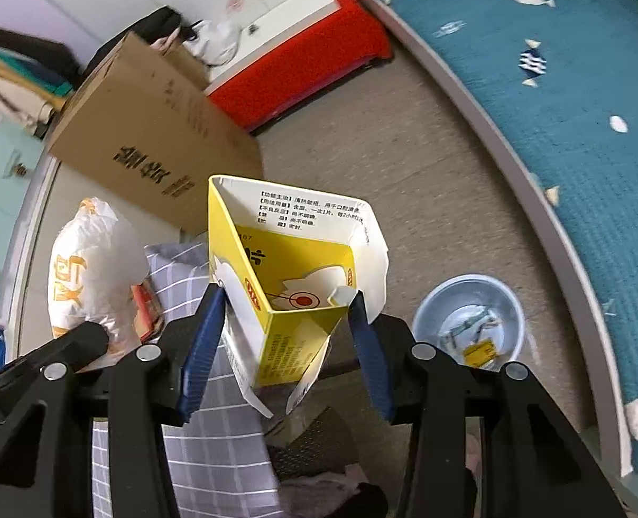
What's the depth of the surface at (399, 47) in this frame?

Its depth is about 49.3 inches.

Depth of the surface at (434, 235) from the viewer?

38.4 inches from the camera.

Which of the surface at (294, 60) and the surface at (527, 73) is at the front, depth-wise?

The surface at (527, 73) sits closer.

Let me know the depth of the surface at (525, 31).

About 21.1 inches.

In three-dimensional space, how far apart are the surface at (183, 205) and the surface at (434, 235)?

Estimated: 38.9 inches.

